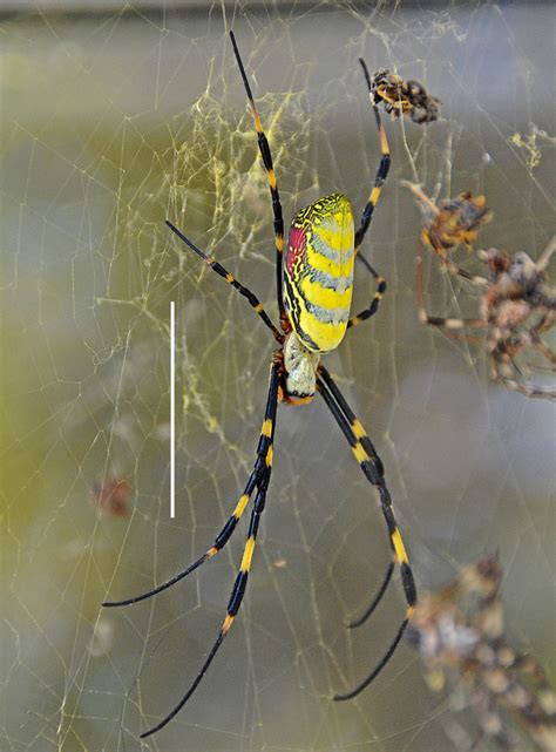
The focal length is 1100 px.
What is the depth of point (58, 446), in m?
0.17
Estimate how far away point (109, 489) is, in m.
0.16
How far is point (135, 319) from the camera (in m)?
0.16
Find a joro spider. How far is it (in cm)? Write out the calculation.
Pixel: (302, 372)
Edge pixels: (337, 695), (360, 61)
Size in the image = sqrt((360 - 337)**2 + (695 - 61)**2) = 634 px
Physical size ~ 7.0 cm
Distance = focal length * physical size / size in the image = 1100 * 7.0 / 634 = 12.1 cm
